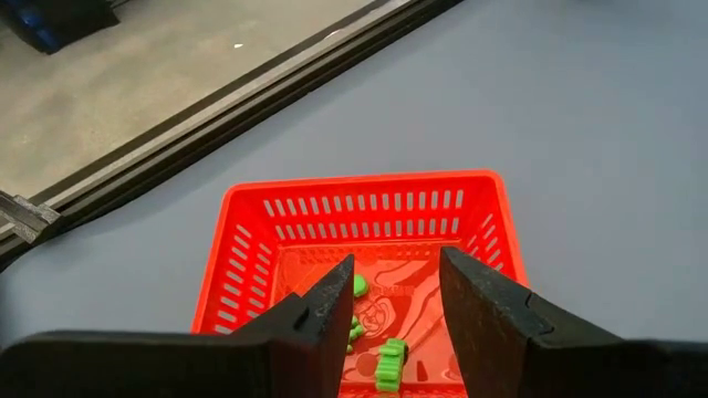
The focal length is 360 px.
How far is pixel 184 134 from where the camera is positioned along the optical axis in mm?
318

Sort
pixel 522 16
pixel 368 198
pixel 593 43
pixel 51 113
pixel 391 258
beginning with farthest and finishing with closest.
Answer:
pixel 51 113
pixel 522 16
pixel 593 43
pixel 391 258
pixel 368 198

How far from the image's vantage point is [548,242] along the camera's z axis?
234 mm

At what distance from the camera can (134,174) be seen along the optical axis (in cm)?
29.9

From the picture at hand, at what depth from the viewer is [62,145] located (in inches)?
55.34

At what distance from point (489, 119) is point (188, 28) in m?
1.965

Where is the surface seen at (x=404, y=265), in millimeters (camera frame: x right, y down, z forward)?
(31, 41, 234)

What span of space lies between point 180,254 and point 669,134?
1.237 ft

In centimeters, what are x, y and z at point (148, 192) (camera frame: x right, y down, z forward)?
(-17.3, -0.8, 29.5)

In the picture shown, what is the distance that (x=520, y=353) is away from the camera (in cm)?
6.0

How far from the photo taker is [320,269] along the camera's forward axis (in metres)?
0.241

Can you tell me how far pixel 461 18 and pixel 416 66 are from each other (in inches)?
3.64

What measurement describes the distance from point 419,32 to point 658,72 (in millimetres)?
216

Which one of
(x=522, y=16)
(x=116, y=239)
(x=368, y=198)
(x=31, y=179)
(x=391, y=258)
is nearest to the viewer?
(x=368, y=198)

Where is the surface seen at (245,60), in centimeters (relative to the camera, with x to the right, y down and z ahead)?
(-49.8, -63.2, 158.2)

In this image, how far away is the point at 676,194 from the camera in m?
0.242

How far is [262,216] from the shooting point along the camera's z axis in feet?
0.755

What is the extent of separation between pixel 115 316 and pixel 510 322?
0.872ft

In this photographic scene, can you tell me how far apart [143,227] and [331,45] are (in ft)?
0.800

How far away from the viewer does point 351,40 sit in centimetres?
36.8

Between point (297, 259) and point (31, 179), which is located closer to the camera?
point (297, 259)

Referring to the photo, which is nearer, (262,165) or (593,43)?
(262,165)

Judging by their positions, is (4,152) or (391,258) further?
(4,152)
